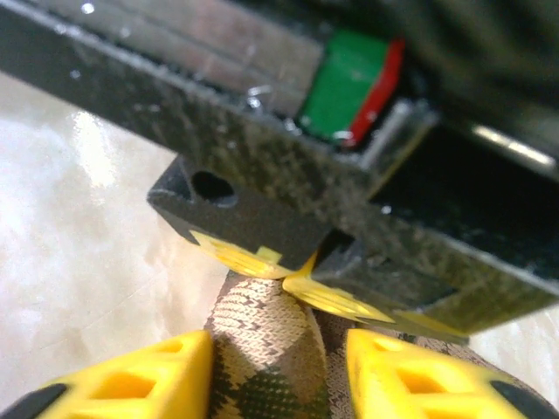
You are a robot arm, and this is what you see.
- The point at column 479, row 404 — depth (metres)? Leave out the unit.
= 0.060
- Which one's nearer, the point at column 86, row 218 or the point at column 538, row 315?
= point at column 86, row 218
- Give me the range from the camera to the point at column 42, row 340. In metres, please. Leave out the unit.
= 0.098
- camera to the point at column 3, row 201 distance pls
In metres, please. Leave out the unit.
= 0.101
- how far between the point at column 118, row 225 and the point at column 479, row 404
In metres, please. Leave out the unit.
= 0.107
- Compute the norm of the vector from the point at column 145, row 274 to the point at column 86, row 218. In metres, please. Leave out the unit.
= 0.026
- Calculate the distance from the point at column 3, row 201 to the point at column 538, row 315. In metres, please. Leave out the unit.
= 0.250
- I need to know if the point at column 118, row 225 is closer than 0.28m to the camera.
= yep
